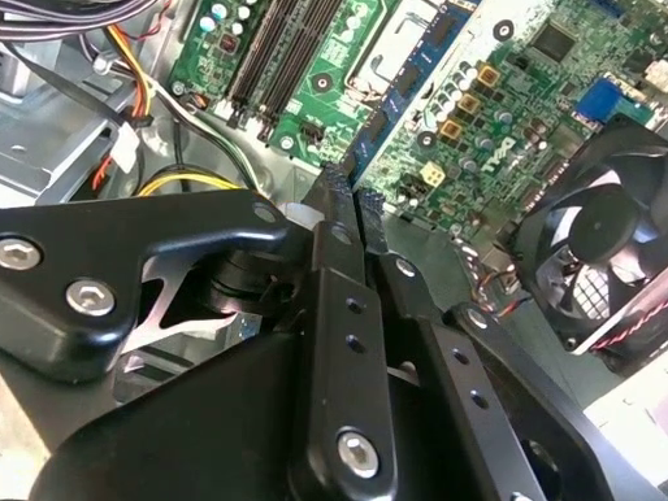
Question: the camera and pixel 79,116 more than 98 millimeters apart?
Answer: Yes

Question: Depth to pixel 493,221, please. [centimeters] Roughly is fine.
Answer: 36 centimeters

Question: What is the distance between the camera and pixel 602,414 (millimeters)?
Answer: 236 millimeters

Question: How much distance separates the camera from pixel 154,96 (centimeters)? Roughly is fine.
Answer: 31 centimeters

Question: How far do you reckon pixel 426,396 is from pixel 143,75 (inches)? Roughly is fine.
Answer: 10 inches

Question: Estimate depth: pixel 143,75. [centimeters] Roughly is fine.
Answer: 27 centimeters

